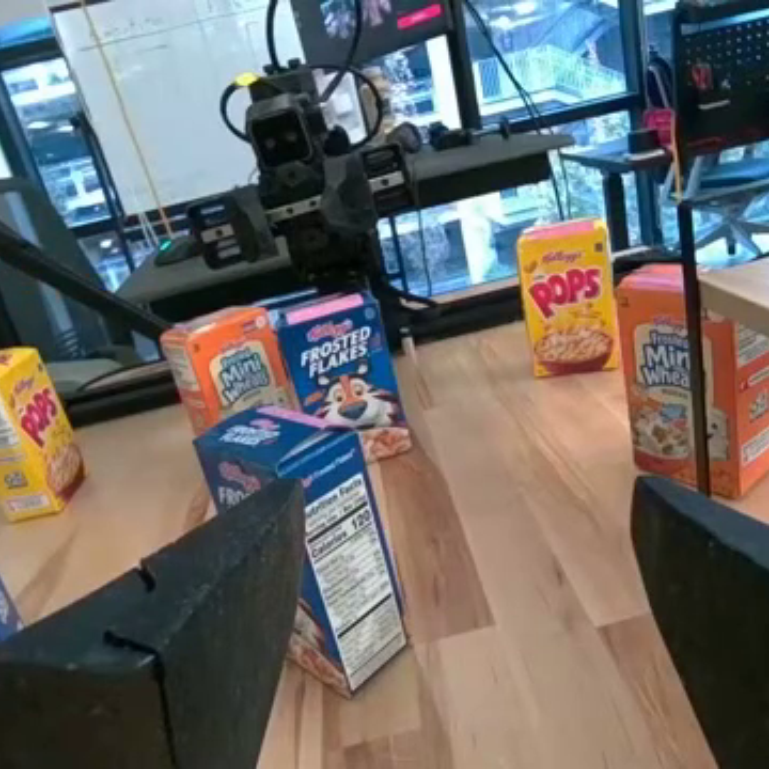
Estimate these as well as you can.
[request] Q: lateral offset of the orange box located at (x=735, y=351) from the end effector's fingertips. Give it in cm. Roughly is fine.
[reply] right by 16cm
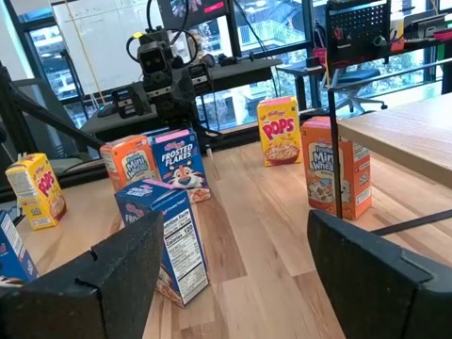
[request] Q: lateral offset of the orange box located at (x=353, y=154) from the end effector's fingertips. Give it in cm. Roughly is fine.
[reply] right by 16cm
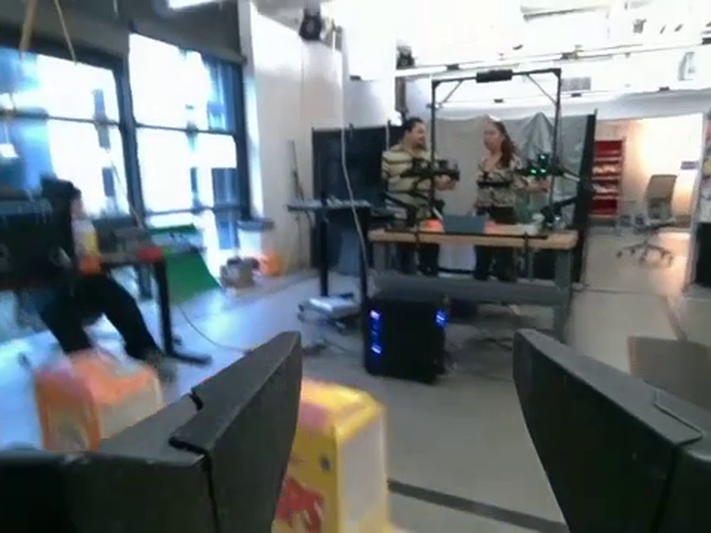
[request] Q: lateral offset of the yellow box located at (x=334, y=498) from the end effector's fingertips. Give it in cm. Roughly is fine.
[reply] left by 3cm
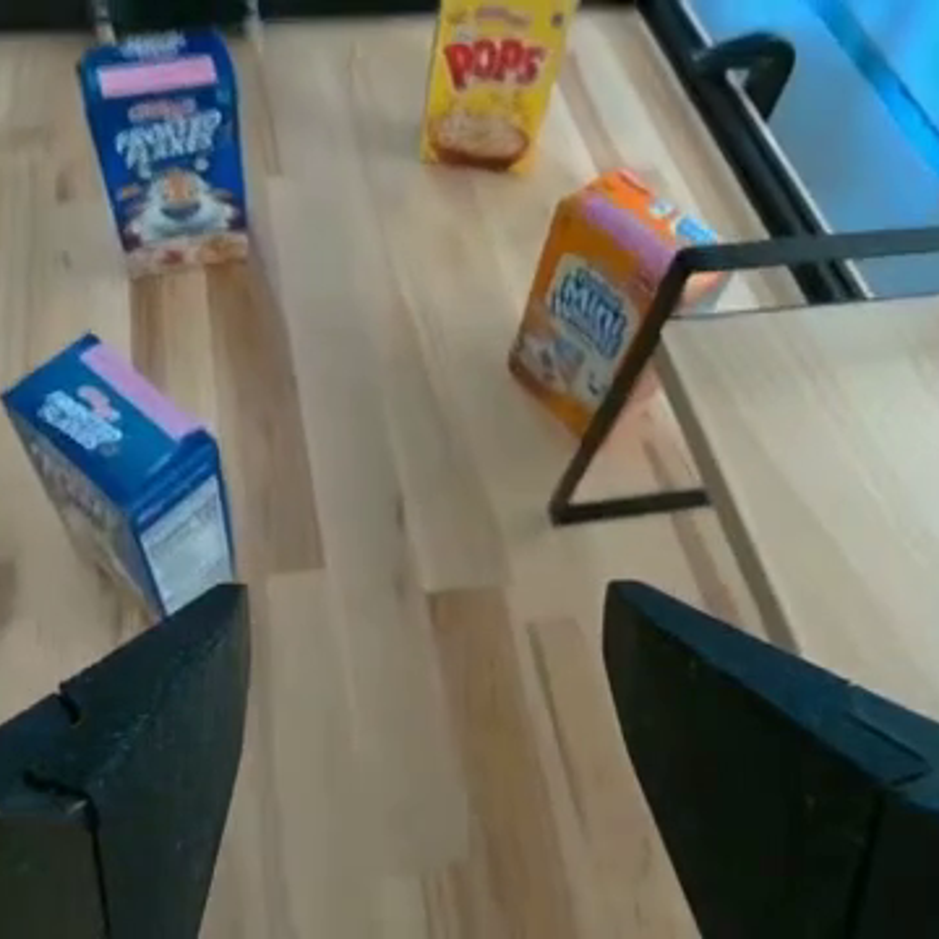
[request] Q: lateral offset of the orange cereal box located at (x=622, y=230) from the end effector's fingertips. Give it in cm. Roughly is fine.
[reply] right by 10cm
